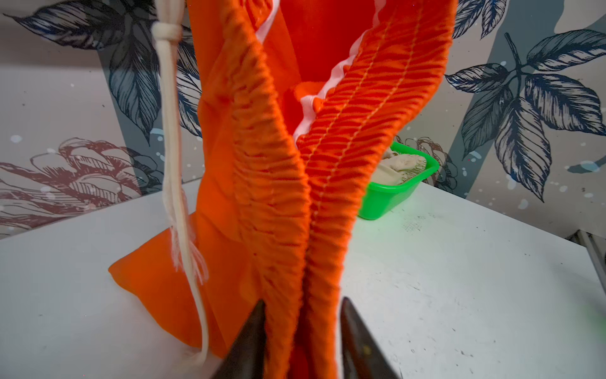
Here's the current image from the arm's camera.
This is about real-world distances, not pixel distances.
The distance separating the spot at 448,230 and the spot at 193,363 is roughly 48 centimeters.
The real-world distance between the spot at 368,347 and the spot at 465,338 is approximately 30 centimeters.
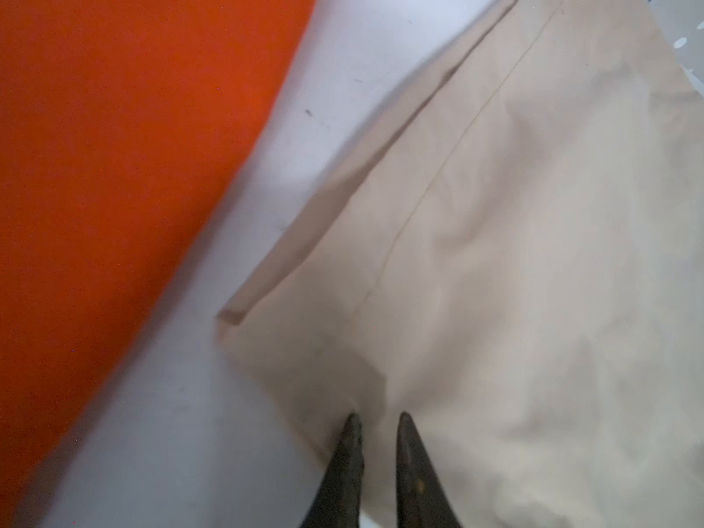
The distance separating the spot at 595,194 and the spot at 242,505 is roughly 20 centimeters.
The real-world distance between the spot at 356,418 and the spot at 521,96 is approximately 16 centimeters.
